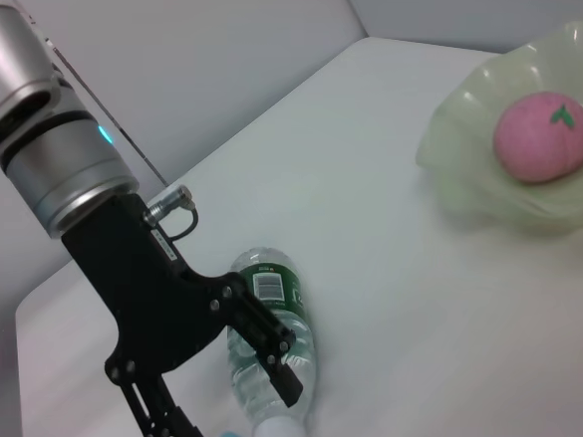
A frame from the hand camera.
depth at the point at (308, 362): 40 cm
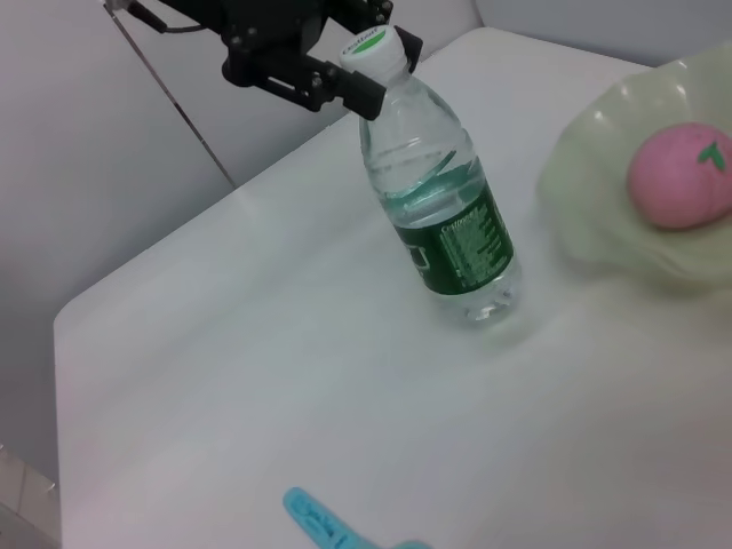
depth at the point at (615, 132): 49 cm
